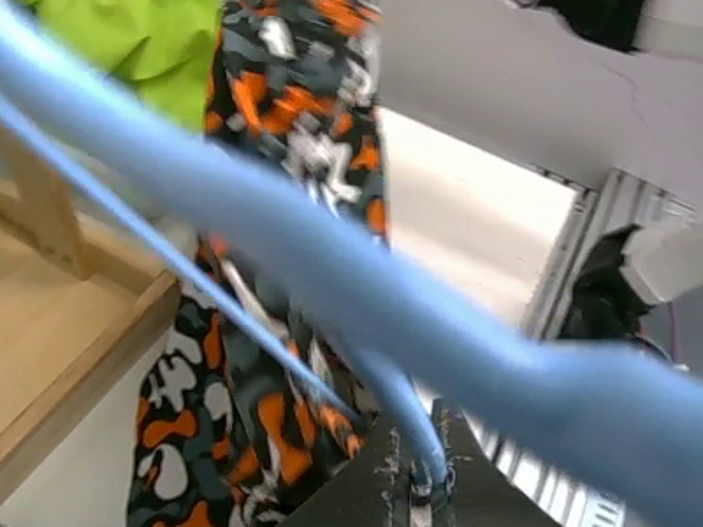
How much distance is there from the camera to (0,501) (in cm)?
56.7

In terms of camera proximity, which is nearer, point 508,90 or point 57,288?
point 57,288

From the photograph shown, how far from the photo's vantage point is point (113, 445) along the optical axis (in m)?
0.610

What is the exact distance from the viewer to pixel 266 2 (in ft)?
1.220

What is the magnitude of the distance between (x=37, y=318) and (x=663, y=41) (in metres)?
0.586

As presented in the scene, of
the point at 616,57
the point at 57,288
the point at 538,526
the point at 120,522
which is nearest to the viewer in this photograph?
the point at 538,526

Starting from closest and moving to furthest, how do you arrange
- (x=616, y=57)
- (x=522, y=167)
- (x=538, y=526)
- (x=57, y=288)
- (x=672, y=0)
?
(x=538, y=526)
(x=672, y=0)
(x=57, y=288)
(x=616, y=57)
(x=522, y=167)

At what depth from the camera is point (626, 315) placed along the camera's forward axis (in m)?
0.606

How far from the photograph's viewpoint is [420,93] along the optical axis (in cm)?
98.8

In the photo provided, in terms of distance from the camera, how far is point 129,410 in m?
0.631

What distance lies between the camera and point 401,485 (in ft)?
0.307

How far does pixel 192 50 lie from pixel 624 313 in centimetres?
52.7

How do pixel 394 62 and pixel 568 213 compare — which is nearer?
pixel 568 213

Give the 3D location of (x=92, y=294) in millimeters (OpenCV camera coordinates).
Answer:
(-250, 31, 699)

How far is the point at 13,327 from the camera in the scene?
668 millimetres

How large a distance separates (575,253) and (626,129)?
18.7 centimetres

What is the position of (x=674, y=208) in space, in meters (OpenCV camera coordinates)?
(0.424, -0.075, 0.870)

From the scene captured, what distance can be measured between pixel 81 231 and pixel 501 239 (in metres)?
0.455

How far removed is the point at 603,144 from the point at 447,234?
0.265 metres

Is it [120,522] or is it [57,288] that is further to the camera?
[57,288]

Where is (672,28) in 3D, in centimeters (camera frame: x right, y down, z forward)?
(21.3, -15.6, 44.7)

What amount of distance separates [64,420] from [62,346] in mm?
83

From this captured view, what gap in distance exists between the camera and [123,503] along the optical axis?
0.576 m
